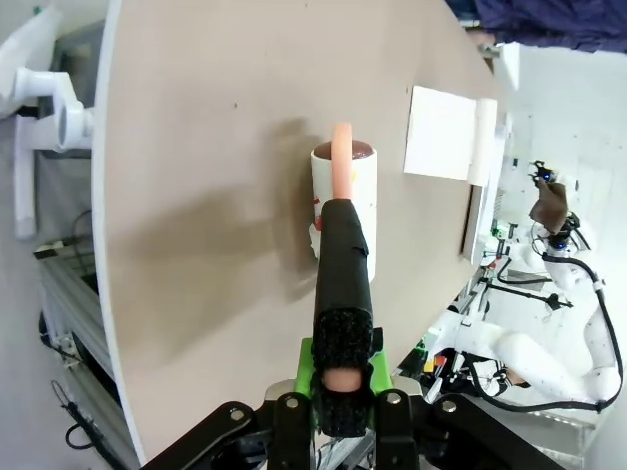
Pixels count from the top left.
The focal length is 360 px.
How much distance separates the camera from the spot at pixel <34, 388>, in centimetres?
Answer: Approximately 75.4 cm
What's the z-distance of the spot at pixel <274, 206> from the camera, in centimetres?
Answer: Approximately 24.0 cm
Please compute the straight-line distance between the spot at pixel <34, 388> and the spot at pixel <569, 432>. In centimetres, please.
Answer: Approximately 470.4 cm
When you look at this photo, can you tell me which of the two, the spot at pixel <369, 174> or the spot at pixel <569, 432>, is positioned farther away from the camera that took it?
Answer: The spot at pixel <569, 432>
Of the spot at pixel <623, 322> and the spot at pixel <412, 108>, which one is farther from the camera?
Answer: The spot at pixel <623, 322>
